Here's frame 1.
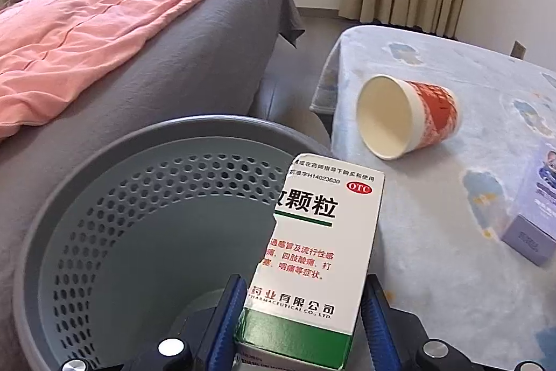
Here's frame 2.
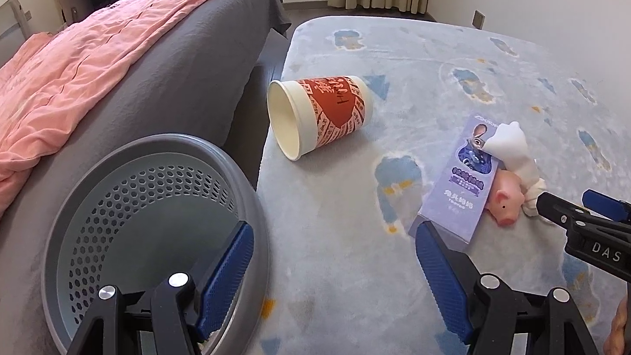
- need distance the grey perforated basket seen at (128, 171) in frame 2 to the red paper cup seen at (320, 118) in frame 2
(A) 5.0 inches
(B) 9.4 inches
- B
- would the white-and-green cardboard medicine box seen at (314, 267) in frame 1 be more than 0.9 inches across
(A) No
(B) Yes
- B
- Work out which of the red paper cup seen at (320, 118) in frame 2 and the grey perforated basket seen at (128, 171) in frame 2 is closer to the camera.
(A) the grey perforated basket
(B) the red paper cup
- B
